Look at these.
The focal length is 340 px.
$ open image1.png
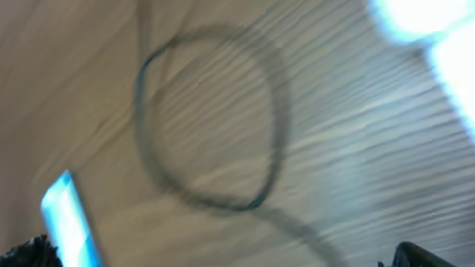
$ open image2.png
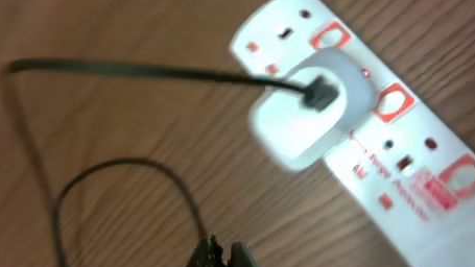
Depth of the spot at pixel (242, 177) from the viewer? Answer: 0.267 meters or so.
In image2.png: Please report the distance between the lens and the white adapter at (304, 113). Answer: Looks like 0.187 meters.
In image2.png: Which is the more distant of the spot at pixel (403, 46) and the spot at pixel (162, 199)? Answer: The spot at pixel (162, 199).
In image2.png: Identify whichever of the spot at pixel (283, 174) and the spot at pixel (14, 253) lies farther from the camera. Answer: The spot at pixel (14, 253) is further away.
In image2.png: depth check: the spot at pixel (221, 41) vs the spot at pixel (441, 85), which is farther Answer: The more distant is the spot at pixel (221, 41).
